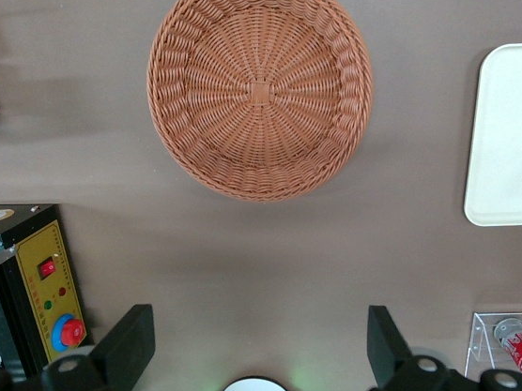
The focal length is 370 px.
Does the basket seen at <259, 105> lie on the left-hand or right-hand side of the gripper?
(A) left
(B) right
A
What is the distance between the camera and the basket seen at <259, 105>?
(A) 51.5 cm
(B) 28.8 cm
A
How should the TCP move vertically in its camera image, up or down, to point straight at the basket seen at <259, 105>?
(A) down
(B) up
B
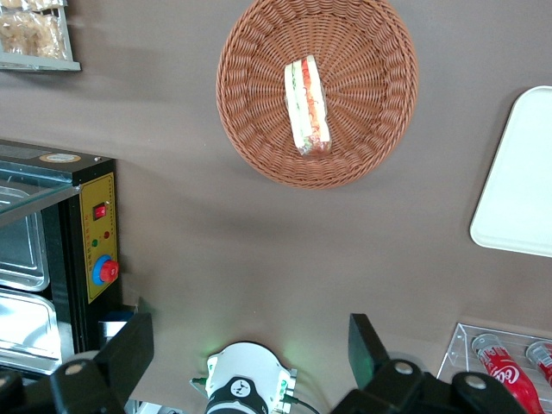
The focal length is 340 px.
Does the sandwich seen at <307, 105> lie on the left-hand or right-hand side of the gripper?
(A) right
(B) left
A
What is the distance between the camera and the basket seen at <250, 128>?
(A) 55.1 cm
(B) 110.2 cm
A
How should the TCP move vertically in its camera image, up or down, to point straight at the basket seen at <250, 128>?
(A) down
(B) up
B
